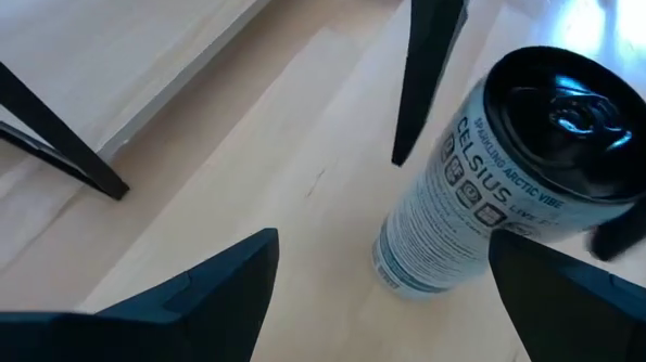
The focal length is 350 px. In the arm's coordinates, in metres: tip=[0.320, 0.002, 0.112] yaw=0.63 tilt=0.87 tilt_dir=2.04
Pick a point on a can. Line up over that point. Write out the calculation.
Can: at (546, 162)
Spot straight below the gripper: (331, 307)
Error right in the image ≈ 0.037 m
Error up in the image ≈ 0.013 m
Image right, in the arm's axes = (cos(yaw), sin(yaw)) = (cos(0.63), sin(0.63)) = (0.808, 0.589)
Image up, in the arm's axes = (-sin(yaw), cos(yaw)) = (-0.589, 0.808)
Move = error right × image right + error up × image up = 0.037 × (0.808, 0.589) + 0.013 × (-0.589, 0.808) = (0.022, 0.032) m
Target = tip + move = (0.320, 0.002) + (0.022, 0.032) = (0.342, 0.034) m
Length of the move = √(0.022² + 0.032²) = 0.039 m
Lined up to begin with (within 0.02 m)? 0.039 ≥ 0.02, so no
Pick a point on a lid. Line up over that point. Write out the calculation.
Lid: at (575, 124)
Spot straight below the gripper: (331, 307)
Error right in the image ≈ 0.048 m
Error up in the image ≈ 0.025 m
Image right, in the arm's axes = (cos(yaw), sin(yaw)) = (cos(0.63), sin(0.63)) = (0.808, 0.589)
Image up, in the arm's axes = (-sin(yaw), cos(yaw)) = (-0.589, 0.808)
Move = error right × image right + error up × image up = 0.048 × (0.808, 0.589) + 0.025 × (-0.589, 0.808) = (0.024, 0.048) m
Target = tip + move = (0.320, 0.002) + (0.024, 0.048) = (0.344, 0.050) m
Length of the move = √(0.024² + 0.048²) = 0.054 m
Lined up to begin with (within 0.02 m)? 0.054 ≥ 0.02, so no
